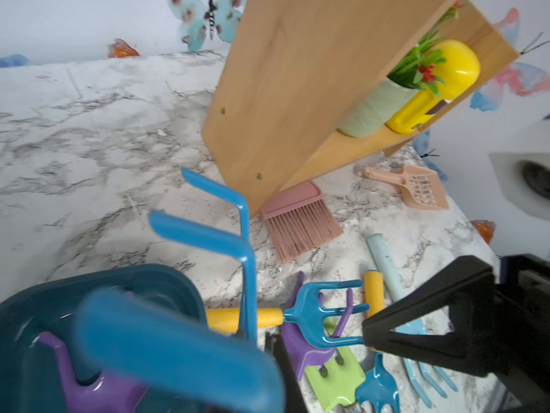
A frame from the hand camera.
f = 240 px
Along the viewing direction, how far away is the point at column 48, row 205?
Approximately 24.5 cm
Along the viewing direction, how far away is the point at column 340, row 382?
Approximately 29.1 cm
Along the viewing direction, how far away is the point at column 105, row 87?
Approximately 33.1 cm
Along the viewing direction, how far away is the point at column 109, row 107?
Approximately 32.2 cm
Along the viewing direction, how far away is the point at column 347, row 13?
Approximately 17.6 cm
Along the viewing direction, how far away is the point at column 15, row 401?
Approximately 16.9 cm
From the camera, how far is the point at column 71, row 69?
Approximately 32.1 cm
